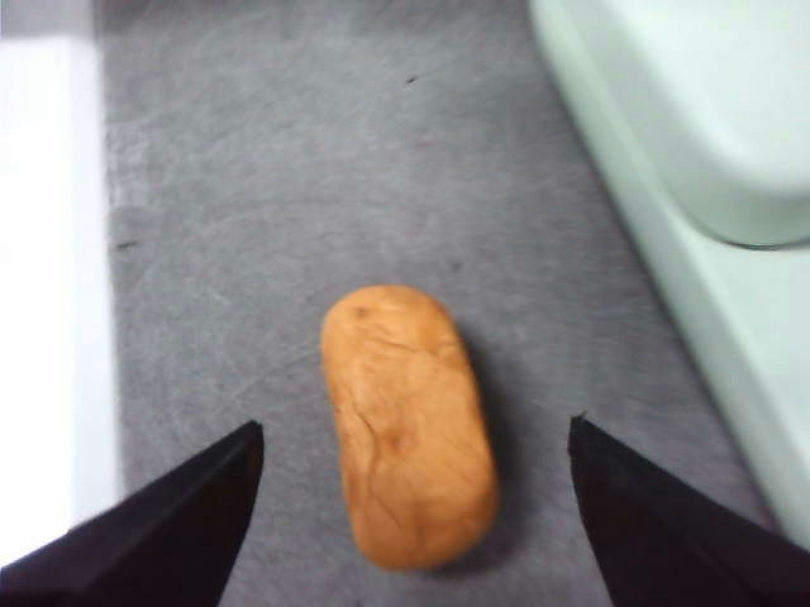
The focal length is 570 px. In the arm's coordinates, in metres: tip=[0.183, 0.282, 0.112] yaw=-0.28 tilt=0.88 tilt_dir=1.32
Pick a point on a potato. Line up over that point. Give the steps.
Potato: at (406, 424)
Spot straight below the gripper: (422, 484)
Offset right in the picture: about -0.005 m
Offset up in the picture: about 0.017 m
Picture right, in the arm's axes = (cos(yaw), sin(yaw)) = (cos(-0.28), sin(-0.28)) = (0.961, -0.276)
Picture up, in the arm's axes = (-sin(yaw), cos(yaw)) = (0.276, 0.961)
Move = offset right * picture right + offset up * picture up = -0.005 * (0.961, -0.276) + 0.017 * (0.276, 0.961) = (0.000, 0.018) m
New position = tip + move = (0.183, 0.282) + (0.000, 0.018) = (0.183, 0.300) m
Length of the move = sqrt(0.000^2 + 0.018^2) = 0.018 m
Already lined up (within 0.02 m)? 0.018 < 0.02, so yes
